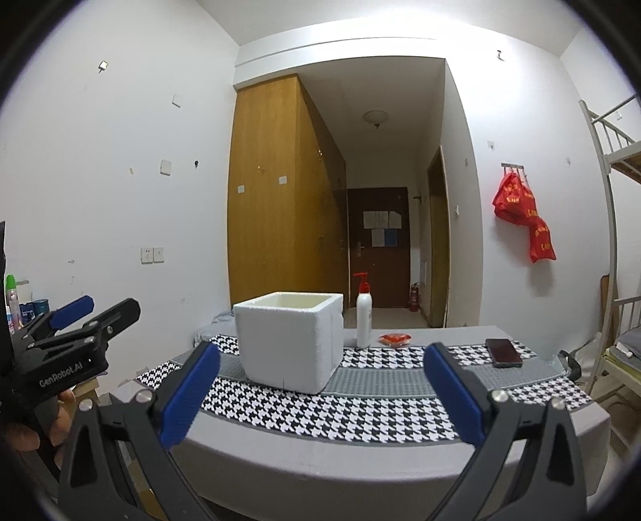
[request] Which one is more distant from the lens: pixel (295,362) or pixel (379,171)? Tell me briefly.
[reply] Pixel (379,171), by depth.
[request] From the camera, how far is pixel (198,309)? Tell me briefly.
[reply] 1537 millimetres from the camera.
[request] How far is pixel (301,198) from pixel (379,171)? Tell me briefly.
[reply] Around 2709 millimetres, point to point.
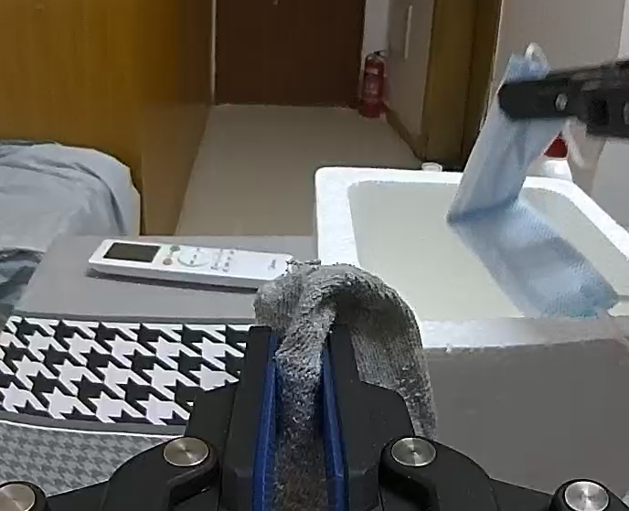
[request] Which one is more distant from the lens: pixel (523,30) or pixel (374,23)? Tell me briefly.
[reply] Pixel (374,23), by depth.
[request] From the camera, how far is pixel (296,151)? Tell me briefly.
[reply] 3148 millimetres from the camera.
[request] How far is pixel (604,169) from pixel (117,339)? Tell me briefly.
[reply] Around 1471 millimetres, point to point.
